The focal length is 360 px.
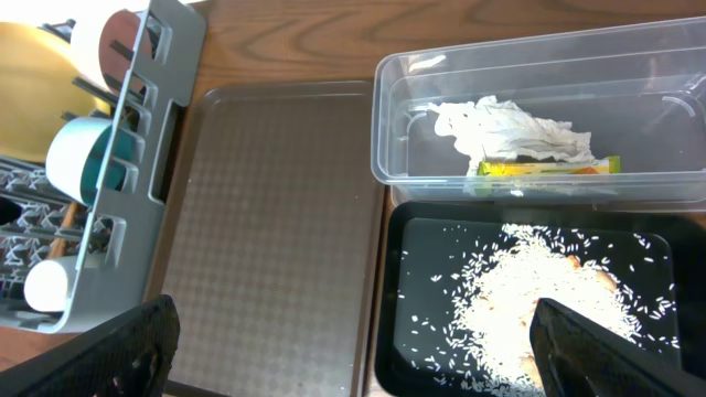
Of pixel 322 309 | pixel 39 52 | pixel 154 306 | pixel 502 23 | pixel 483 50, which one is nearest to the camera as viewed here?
pixel 154 306

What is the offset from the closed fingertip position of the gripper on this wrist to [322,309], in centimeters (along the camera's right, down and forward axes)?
(-3.0, 9.1, 30.7)

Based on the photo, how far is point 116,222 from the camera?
0.436 metres

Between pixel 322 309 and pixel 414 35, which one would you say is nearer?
pixel 322 309

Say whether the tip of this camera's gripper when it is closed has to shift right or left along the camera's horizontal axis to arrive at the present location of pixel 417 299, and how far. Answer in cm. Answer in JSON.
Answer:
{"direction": "right", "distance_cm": 7.2}

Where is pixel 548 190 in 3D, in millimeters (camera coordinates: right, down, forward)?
(185, -7, 331)

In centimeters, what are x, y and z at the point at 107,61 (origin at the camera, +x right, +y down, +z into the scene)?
(-31.6, -17.7, 46.2)

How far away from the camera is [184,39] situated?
1.737ft

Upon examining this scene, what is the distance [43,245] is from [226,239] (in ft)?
1.006

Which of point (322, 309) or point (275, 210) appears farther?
point (275, 210)

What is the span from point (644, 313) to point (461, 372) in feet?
0.565

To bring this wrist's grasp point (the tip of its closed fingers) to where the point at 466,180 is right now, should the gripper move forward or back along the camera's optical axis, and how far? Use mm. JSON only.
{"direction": "forward", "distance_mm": 224}

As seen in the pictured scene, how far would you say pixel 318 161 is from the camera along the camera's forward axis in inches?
17.80

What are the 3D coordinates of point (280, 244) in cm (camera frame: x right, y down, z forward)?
(-8.4, 5.7, 43.7)

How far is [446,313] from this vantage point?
366mm

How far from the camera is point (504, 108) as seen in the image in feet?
1.253

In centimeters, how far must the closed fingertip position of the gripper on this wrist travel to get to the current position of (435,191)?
28.9

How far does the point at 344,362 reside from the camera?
37.9 centimetres

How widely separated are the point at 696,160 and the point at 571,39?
16.6 centimetres

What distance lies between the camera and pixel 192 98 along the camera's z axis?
1.777 ft

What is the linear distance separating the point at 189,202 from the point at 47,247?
238 millimetres

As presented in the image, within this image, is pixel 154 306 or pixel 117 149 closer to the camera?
pixel 154 306

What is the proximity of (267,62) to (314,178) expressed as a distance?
202mm

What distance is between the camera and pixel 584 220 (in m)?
0.351

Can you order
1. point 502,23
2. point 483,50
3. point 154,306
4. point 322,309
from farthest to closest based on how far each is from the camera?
point 502,23
point 322,309
point 483,50
point 154,306

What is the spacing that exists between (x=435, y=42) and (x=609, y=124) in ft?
0.715

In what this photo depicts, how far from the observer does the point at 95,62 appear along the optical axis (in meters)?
0.452
